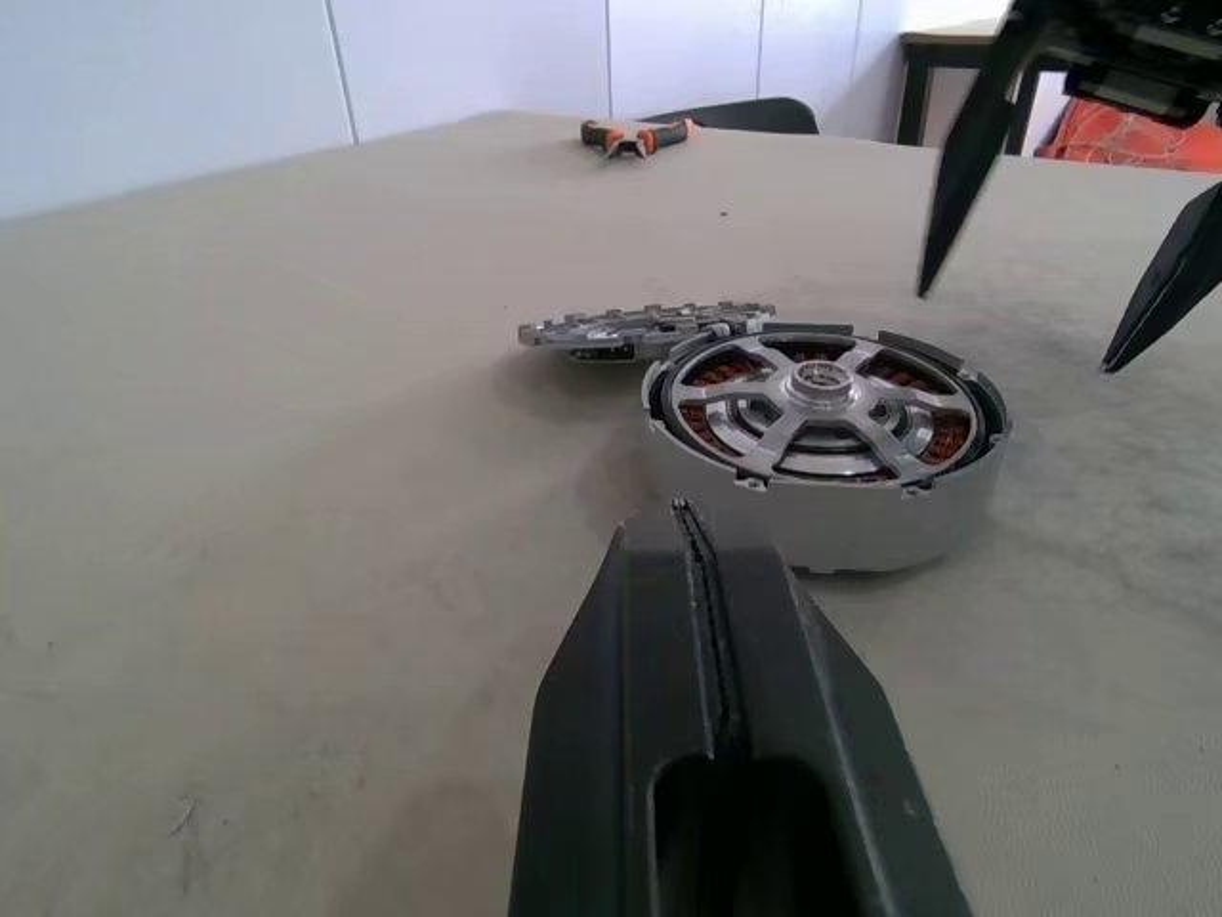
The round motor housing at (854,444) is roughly 88 mm across.
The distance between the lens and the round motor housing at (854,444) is 191 mm.
